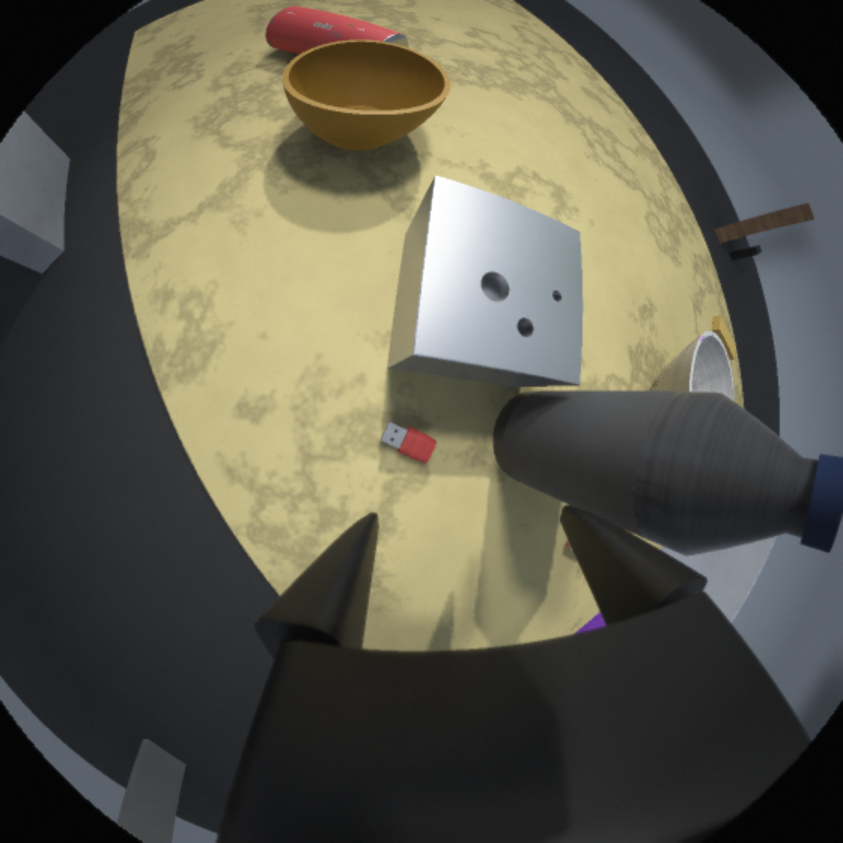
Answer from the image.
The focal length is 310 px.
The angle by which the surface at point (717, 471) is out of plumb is 27 deg.
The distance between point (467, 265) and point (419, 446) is 4.0 inches.
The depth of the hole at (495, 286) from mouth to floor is 0.4 inches.
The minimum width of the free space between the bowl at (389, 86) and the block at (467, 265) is 2.2 inches.
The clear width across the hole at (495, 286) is 0.6 inches.
